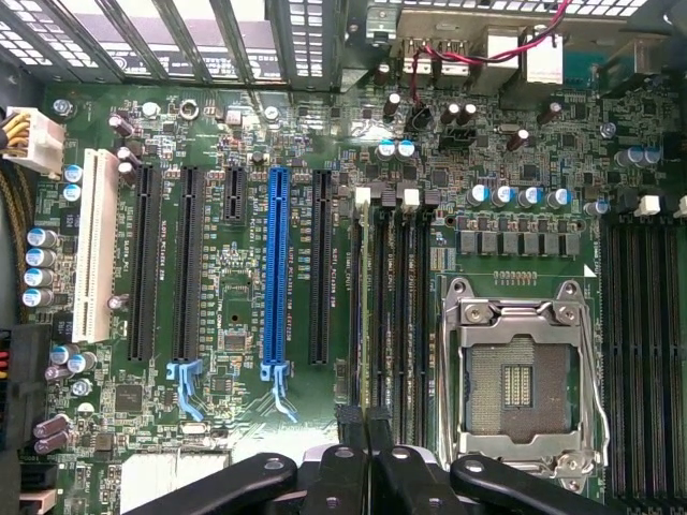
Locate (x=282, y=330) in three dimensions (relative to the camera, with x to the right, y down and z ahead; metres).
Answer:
(-0.027, 0.031, 0.194)

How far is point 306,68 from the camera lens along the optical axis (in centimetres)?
19.0

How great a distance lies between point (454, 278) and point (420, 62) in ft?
0.340

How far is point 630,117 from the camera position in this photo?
0.218m

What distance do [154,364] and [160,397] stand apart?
1.6 cm

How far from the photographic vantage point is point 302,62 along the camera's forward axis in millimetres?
186

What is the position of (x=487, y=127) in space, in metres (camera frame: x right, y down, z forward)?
(0.074, -0.069, 0.213)

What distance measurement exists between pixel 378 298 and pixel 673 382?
152 millimetres

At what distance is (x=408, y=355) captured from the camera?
7.92 inches

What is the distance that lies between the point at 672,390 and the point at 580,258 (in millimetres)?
78

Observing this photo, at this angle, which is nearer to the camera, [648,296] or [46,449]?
[46,449]

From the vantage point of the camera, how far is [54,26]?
163 mm

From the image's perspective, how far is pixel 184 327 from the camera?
0.196 meters

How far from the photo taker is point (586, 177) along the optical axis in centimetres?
21.4

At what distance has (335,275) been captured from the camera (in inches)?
8.03

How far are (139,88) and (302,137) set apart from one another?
84 mm

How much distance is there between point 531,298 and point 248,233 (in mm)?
142

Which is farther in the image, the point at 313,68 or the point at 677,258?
the point at 677,258

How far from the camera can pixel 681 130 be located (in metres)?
0.219

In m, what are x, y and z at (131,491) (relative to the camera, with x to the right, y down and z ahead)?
(-0.092, 0.100, 0.183)
